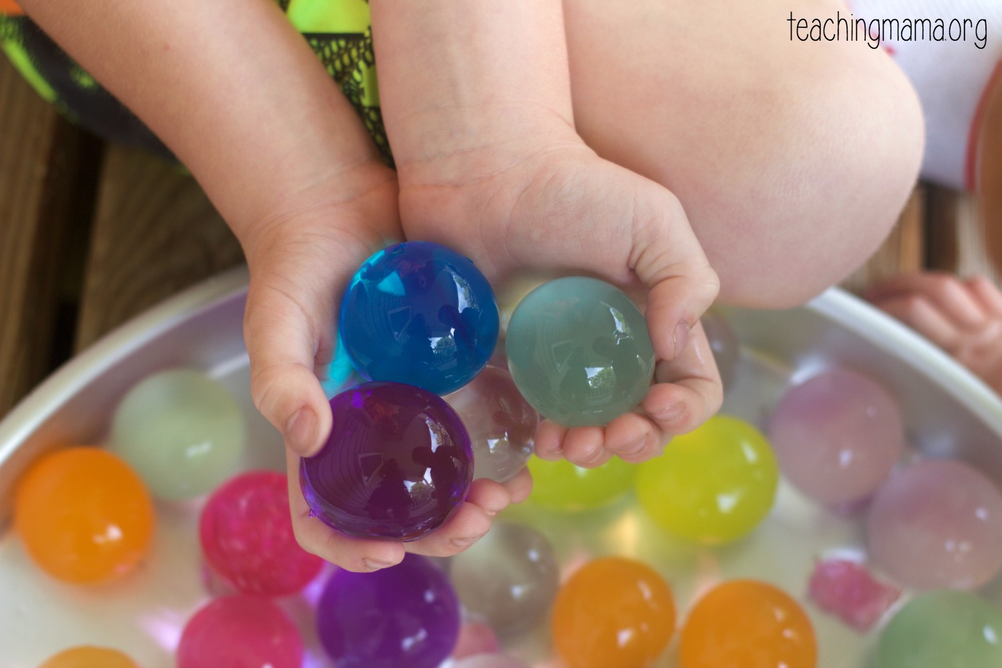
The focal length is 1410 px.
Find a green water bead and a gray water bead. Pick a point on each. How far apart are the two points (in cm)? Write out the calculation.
Green water bead: pixel (579, 351), depth ≈ 34.5 cm
Gray water bead: pixel (180, 433), depth ≈ 43.2 cm
Difference in the image plane ≈ 12.0 cm
Depth difference = 43.2 − 34.5 = 8.7 cm
Straight-line distance = √(difference in the image plane² + depth difference²) = √(12.0² + 8.7²) = 14.8 cm
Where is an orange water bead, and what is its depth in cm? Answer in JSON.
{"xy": [83, 515], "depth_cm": 41.3}
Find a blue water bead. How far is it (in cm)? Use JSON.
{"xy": [420, 318], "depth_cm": 34.8}
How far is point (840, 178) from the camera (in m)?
0.40
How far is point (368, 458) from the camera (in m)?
0.33
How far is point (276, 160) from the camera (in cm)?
39.5
